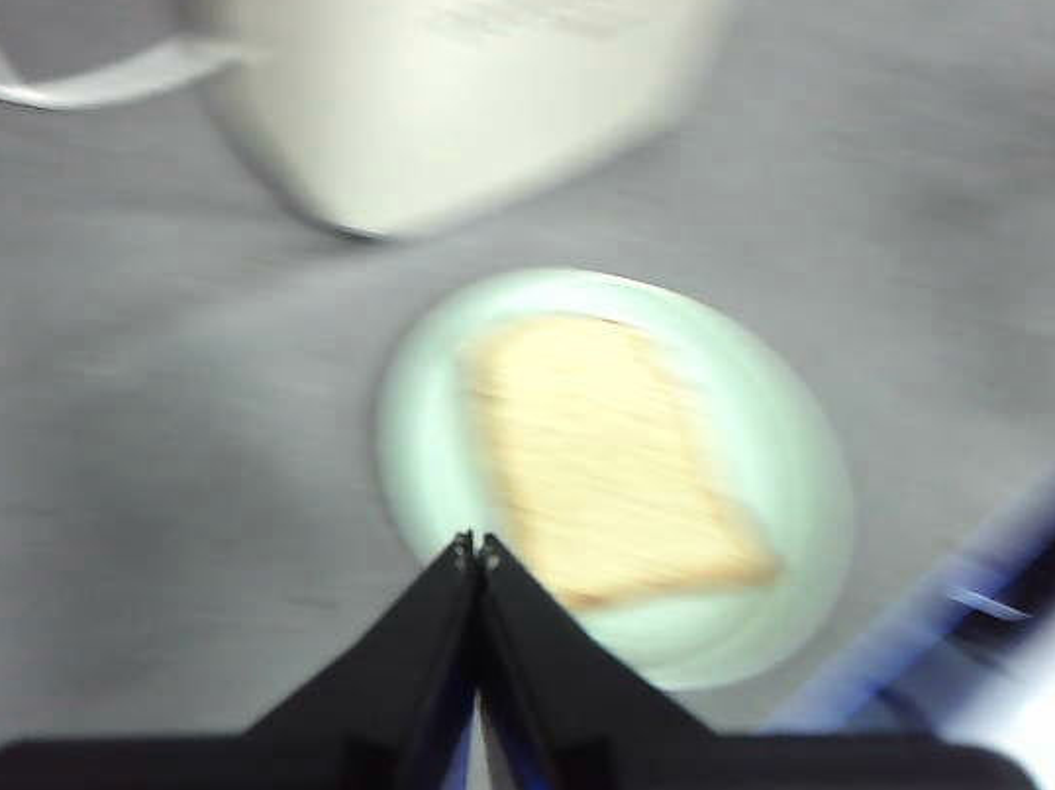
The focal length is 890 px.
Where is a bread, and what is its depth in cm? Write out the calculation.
Position in the image: (608, 471)
Edge pixels: (528, 322), (666, 597)
Apparent span = √((666 - 528)² + (597 - 322)²) = 308 px
Actual span ≈ 15.0 cm
Distance from the camera = focal length · actual span / apparent span = 890 · 15.0 / 308 = 43.3 cm
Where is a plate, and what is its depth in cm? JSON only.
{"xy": [775, 444], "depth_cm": 44.2}
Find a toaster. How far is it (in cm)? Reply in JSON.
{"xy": [461, 49], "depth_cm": 36.0}
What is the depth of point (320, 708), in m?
0.08
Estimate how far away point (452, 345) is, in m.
0.45
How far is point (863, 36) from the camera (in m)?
0.62
